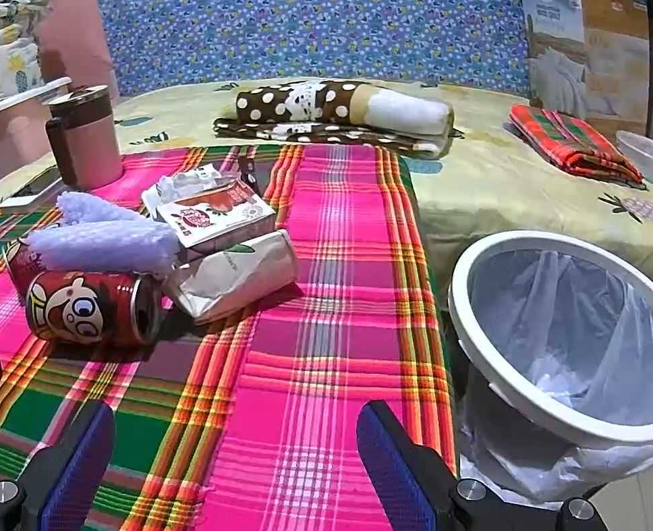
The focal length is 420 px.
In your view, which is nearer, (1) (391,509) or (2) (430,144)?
(1) (391,509)

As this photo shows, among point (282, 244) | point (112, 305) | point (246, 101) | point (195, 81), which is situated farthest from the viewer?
point (195, 81)

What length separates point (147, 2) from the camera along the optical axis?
126.6cm

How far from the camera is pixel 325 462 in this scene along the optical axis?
0.615 ft

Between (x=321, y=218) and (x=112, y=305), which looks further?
(x=321, y=218)

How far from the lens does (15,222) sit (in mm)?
422

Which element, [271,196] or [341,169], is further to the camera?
[341,169]

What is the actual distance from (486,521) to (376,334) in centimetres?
20.0

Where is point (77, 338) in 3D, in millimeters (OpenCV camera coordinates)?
(-158, 46, 229)

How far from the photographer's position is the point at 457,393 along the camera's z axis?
0.275 m

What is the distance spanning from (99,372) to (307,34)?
1.436 m

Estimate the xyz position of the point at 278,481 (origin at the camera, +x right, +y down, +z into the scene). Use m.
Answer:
(-0.019, 0.102, 0.178)

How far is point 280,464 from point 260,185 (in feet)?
1.126

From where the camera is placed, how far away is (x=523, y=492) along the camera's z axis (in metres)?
0.222

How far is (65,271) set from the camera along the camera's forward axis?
239 mm

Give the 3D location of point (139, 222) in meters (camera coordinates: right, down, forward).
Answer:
(-0.113, -0.028, 0.236)

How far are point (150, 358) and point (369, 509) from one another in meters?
0.163

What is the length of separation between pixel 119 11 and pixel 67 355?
1.615 meters

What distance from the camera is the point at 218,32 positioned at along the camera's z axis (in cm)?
134.3

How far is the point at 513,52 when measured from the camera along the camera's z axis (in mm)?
1291

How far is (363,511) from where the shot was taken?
16.6 cm

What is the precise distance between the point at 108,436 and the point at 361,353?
17.6cm

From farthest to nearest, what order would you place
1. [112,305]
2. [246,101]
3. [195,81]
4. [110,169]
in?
[195,81]
[246,101]
[110,169]
[112,305]
